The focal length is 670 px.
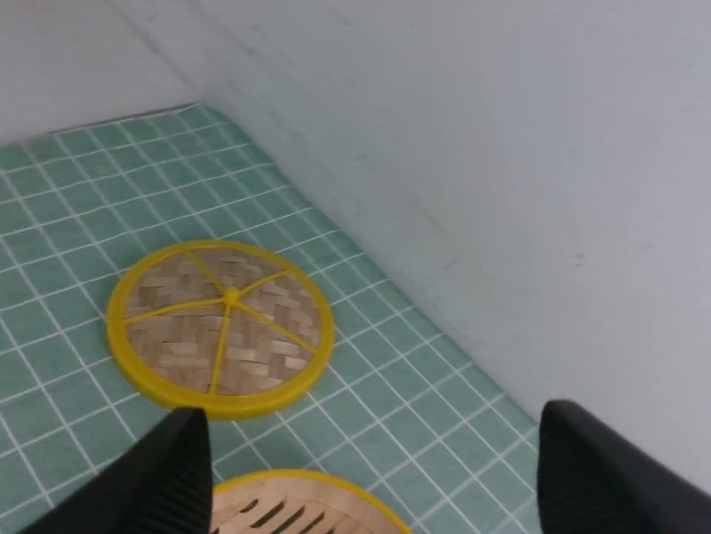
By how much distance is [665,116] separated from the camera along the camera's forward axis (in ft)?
1.622

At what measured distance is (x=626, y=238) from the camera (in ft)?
1.835

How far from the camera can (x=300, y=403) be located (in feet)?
2.110

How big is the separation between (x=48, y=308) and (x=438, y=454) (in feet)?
1.325

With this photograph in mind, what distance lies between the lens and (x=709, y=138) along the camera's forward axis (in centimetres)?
47.8

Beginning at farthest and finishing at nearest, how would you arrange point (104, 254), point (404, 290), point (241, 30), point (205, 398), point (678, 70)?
1. point (241, 30)
2. point (404, 290)
3. point (104, 254)
4. point (205, 398)
5. point (678, 70)

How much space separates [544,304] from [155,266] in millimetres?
389

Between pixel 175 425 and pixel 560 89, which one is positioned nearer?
pixel 175 425

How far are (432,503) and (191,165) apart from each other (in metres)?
0.524

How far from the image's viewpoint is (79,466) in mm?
545

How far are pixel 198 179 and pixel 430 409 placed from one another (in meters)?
0.415

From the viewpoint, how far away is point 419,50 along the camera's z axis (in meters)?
0.653

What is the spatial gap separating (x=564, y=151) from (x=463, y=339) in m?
0.258

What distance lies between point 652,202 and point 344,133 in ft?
1.214

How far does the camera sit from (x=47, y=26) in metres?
0.801

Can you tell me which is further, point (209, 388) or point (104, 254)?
point (104, 254)

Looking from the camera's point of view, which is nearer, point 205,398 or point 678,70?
point 678,70

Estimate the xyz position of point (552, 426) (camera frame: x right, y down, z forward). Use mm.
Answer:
(32, 26, 110)

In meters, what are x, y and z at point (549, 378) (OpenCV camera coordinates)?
(0.196, 0.113, 0.679)

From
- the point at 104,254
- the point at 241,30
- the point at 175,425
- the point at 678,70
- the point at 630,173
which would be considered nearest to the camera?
the point at 175,425

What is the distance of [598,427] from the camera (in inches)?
4.07

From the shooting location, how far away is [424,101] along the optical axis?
67.2 cm

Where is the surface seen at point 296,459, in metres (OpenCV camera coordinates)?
(-0.053, 0.172, 0.598)
